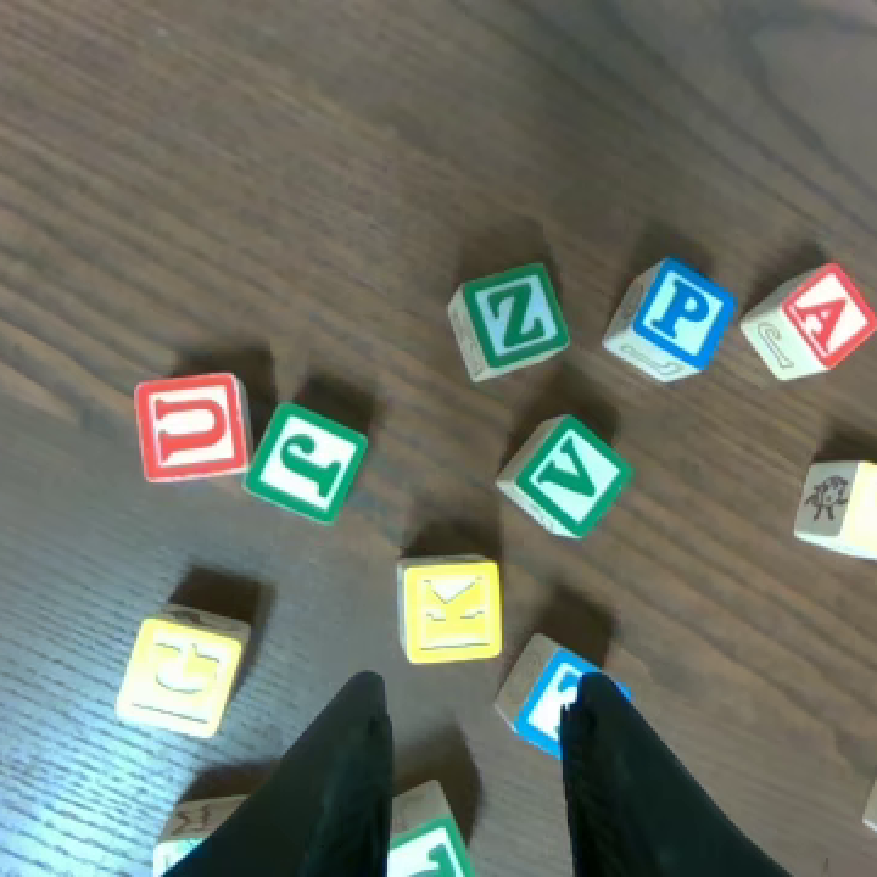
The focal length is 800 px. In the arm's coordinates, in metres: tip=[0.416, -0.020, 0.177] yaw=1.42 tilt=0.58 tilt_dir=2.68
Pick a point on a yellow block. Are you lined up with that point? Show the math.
Yellow block: pixel (451, 593)
Going straight down, the gripper lands at: (361, 581)
Gap right in the picture ≈ 0.026 m
Gap up in the picture ≈ -0.001 m
Picture right, in the arm's axes = (cos(yaw), sin(yaw)) = (cos(1.42), sin(1.42)) = (0.150, 0.989)
Picture up, in the arm's axes = (-sin(yaw), cos(yaw)) = (-0.989, 0.150)
Move = gap right × picture right + gap up × picture up = 0.026 × (0.150, 0.989) + (-0.001) × (-0.989, 0.150) = (0.005, 0.026) m
New position = tip + move = (0.416, -0.020) + (0.005, 0.026) = (0.421, 0.006) m
Length of the move = √(0.005² + 0.026²) = 0.026 m
Lined up (within 0.02 m)? 0.026 ≥ 0.02, so no
